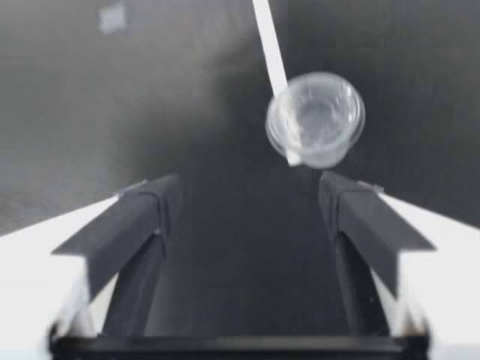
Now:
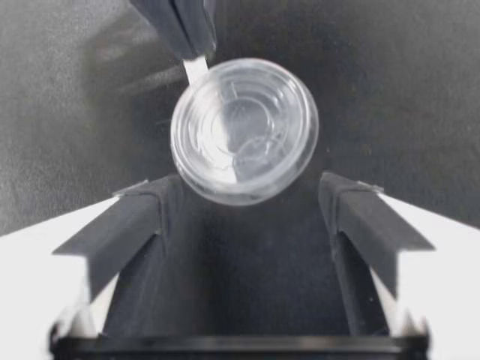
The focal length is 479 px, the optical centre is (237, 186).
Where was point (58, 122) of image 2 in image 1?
[178, 114]
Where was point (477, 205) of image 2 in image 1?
[467, 177]
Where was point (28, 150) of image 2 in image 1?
[156, 132]
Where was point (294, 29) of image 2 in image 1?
[348, 60]
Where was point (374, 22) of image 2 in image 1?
[405, 57]
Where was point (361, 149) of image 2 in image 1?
[390, 139]
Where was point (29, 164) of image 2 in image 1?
[157, 141]
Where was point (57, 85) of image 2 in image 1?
[178, 90]
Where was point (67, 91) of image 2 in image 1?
[186, 94]
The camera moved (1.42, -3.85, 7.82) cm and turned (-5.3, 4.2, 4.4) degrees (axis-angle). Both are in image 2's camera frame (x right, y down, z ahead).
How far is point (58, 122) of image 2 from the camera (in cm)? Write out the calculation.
In image 1: (178, 114)
Lens distortion: small
Corrected for the turn = (178, 114) rotated by (5.3, -4.2, -4.4) degrees = (133, 73)
Parallax in x = 133 - 58 = 75 px
Pixels from centre = 133 - 237 = -104 px
Depth = (focal length * move right - pixels from centre * move ahead) / parallax = (479 * 1.42 - (-104) * 7.82) / 75 = (680.18 - (-813.28)) / 75 = 1493.46 / 75 = 19.9 cm
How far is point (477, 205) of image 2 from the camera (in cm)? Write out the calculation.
In image 1: (467, 177)
Lens distortion: small
Corrected for the turn = (467, 177) rotated by (5.3, -4.2, -4.4) degrees = (424, 118)
Parallax in y = 118 - 205 = -87 px
Pixels from centre = 118 - 186 = -68 px
Depth = (focal length * move down - pixels from centre * move ahead) / parallax = (479 * (-3.85) - (-68) * 7.82) / (-87) = (-1844.15 - (-531.76)) / (-87) = -1312.39 / (-87) = 15.1 cm
